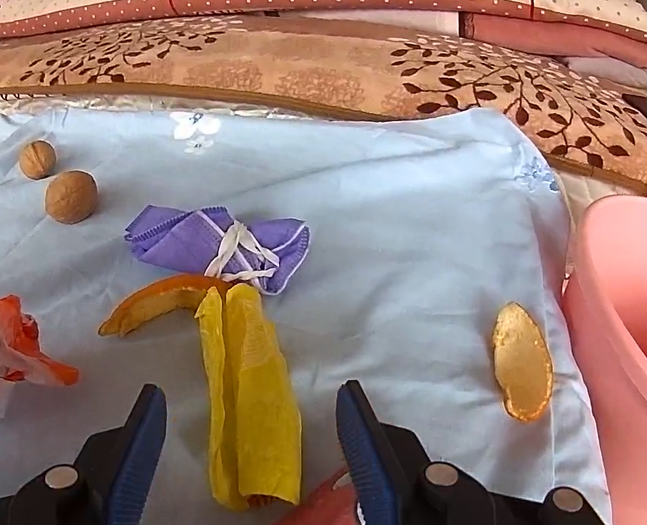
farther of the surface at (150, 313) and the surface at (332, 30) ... surface at (332, 30)
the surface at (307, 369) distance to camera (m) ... 0.19
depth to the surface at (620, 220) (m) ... 0.27
